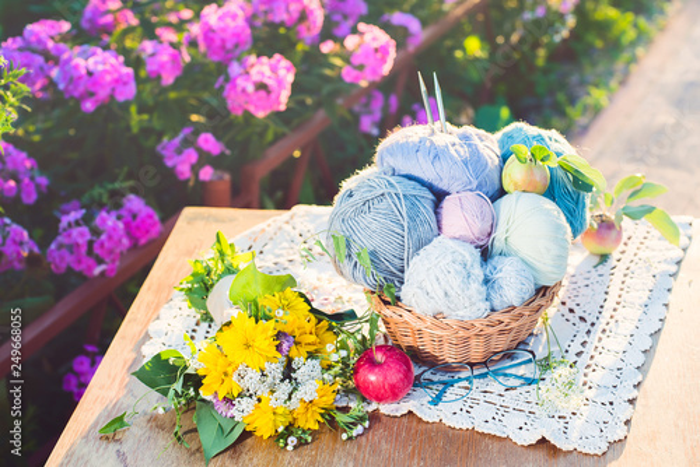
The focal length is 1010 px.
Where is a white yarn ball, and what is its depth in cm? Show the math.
Location: (532, 235)
Edges: (504, 196), (563, 277)
Size in the image = sqrt((563 - 504)^2 + (277 - 196)^2) = 100 px
Actual size: about 11.6 cm
Depth = focal length * actual size / size in the image = 1010 * 11.6 / 100 = 117.2 cm
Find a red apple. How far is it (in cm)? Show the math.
Location: (384, 374)
Edges: (353, 374), (412, 374)
Size in the image = 412 - 353 = 59 px
Actual size: about 6.7 cm
Depth = focal length * actual size / size in the image = 1010 * 6.7 / 59 = 114.7 cm
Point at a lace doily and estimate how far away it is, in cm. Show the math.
Location: (578, 323)
Edges: (171, 298), (650, 344)
Size in the image = sqrt((650 - 171)^2 + (344 - 298)^2) = 481 px
Actual size: about 61.6 cm
Depth = focal length * actual size / size in the image = 1010 * 61.6 / 481 = 129.3 cm
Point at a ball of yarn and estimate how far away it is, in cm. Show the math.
Location: (443, 160)
Edges: (380, 144), (500, 172)
Size in the image = sqrt((500 - 380)^2 + (172 - 144)^2) = 123 px
Actual size: about 14.9 cm
Depth = focal length * actual size / size in the image = 1010 * 14.9 / 123 = 122.3 cm
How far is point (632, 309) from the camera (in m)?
1.305
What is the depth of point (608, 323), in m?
1.284
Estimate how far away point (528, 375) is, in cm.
120.7
